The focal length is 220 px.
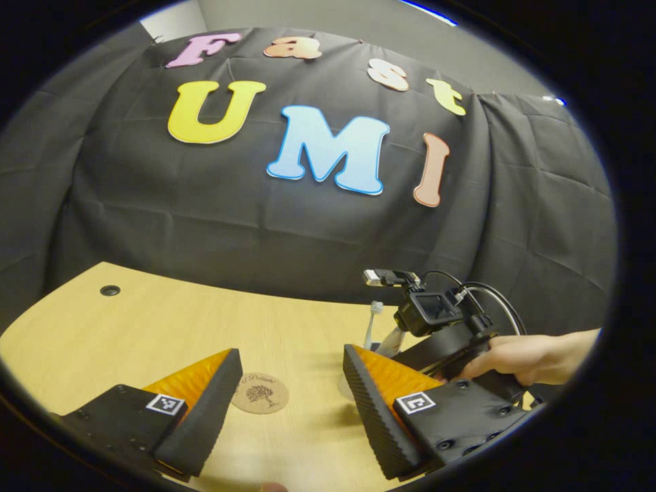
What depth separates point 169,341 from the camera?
308mm

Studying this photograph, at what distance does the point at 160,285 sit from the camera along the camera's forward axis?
489 millimetres

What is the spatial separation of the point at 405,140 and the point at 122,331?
3.820ft

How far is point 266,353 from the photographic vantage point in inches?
15.46

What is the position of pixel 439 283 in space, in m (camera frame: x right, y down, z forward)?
(0.477, 0.174, 0.827)

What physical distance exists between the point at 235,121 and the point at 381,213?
0.685m

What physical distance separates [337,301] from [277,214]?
47.0 cm

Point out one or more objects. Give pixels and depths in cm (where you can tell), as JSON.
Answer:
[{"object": "toothbrush", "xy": [372, 322]}, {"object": "coaster", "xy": [260, 393], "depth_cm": 27.6}]

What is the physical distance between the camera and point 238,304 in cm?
56.1

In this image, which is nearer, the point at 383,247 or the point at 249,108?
the point at 249,108

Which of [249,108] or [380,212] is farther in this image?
[380,212]

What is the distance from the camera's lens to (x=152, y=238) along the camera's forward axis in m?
0.603

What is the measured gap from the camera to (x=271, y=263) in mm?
765

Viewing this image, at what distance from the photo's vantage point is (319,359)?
42.3cm

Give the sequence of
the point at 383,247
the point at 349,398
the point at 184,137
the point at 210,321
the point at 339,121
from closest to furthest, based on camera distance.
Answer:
the point at 349,398 → the point at 210,321 → the point at 184,137 → the point at 339,121 → the point at 383,247

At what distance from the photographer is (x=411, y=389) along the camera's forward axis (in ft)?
0.267

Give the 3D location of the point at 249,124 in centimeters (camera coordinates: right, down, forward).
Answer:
(-25.9, -49.6, 63.0)

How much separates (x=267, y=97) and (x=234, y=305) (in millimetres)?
833
